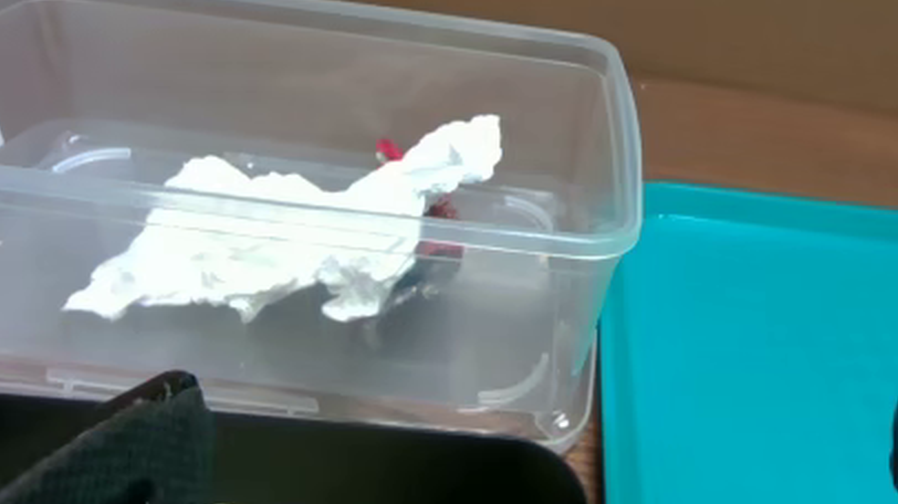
(1) In gripper-forward terms, how far away is the napkin at (290, 233) from the tips?
Solution: Around 5.0 inches to go.
(2) left or right of the jaws: the napkin at (290, 233)
Solution: From what I can see, left.
